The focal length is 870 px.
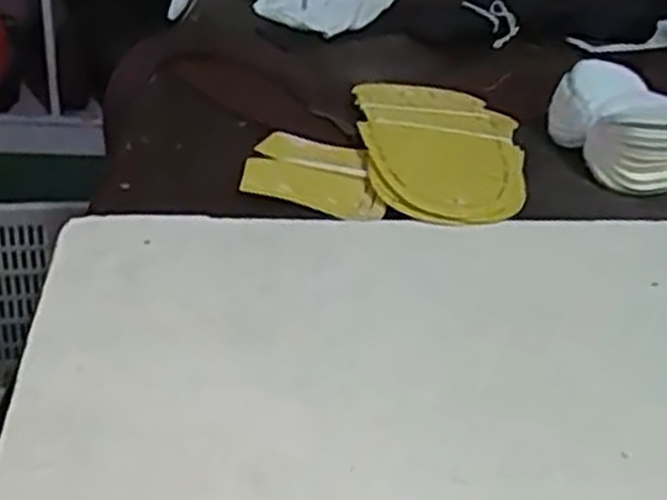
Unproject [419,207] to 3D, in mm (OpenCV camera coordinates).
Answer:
(48, -24, 486)

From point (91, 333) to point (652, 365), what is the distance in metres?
0.25

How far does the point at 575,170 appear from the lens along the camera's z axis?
566 mm

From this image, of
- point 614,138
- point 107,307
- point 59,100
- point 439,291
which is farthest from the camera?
point 59,100

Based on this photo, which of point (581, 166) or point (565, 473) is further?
point (581, 166)

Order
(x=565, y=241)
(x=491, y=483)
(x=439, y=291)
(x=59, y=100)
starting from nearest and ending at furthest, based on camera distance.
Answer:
1. (x=491, y=483)
2. (x=439, y=291)
3. (x=565, y=241)
4. (x=59, y=100)

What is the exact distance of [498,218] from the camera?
49.6 cm

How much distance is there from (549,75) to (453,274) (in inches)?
15.10

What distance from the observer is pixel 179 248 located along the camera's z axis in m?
0.43

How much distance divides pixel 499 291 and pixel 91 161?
5.731 ft

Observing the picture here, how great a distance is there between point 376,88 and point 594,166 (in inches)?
6.26

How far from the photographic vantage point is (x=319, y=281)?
0.42 m

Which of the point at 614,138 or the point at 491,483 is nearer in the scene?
the point at 491,483

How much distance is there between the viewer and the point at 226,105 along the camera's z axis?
609 millimetres

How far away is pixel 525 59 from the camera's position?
31.06 inches

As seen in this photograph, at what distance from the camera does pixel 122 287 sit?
407 mm

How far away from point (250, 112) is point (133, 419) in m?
0.30

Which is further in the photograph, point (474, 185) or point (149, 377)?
point (474, 185)

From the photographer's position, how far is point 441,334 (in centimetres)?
40.4

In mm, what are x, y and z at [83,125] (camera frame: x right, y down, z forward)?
(-595, -298, 2085)

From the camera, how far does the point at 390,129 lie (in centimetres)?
55.4

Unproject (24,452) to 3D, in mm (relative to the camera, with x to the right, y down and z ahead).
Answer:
(-111, 73, 316)
